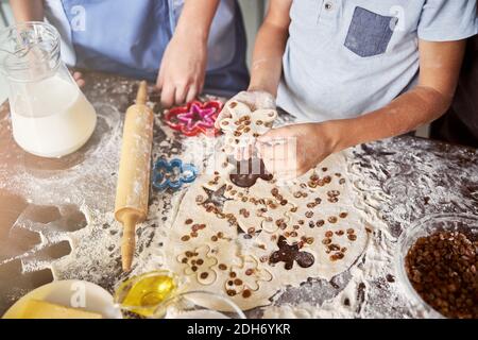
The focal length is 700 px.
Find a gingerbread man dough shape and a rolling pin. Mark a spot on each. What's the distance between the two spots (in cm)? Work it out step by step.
Gingerbread man dough shape: at (245, 124), depth: about 115.8 cm
Rolling pin: at (134, 173), depth: about 114.8 cm
Gap in the image plane: about 20.1 cm
Depth gap = 115.8 - 114.8 = 1.0 cm
Straight-line distance = sqrt(gap in the image plane^2 + depth gap^2) = sqrt(20.1^2 + 1.0^2) = 20.1 cm
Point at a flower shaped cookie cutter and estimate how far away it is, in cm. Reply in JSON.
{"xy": [194, 118], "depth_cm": 128.9}
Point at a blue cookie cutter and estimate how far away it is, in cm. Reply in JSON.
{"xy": [172, 172], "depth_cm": 120.3}
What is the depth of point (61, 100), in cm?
118.4
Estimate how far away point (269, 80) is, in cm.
130.8
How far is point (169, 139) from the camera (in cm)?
125.7
